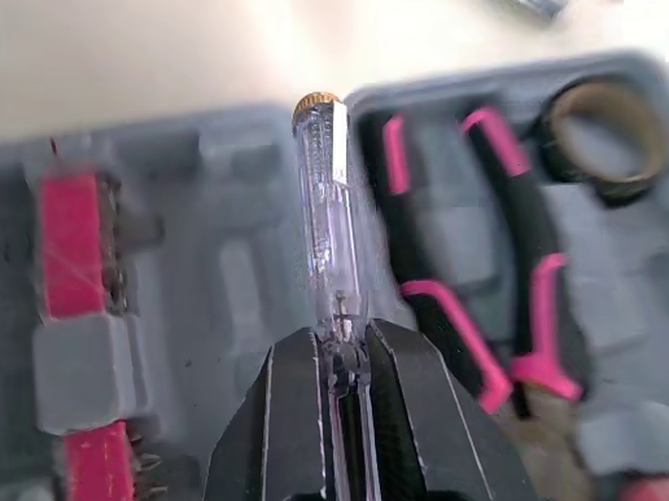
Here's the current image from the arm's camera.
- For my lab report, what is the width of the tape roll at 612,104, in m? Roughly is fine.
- 0.04 metres
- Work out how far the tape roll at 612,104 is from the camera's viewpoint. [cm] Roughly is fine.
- 17 centimetres
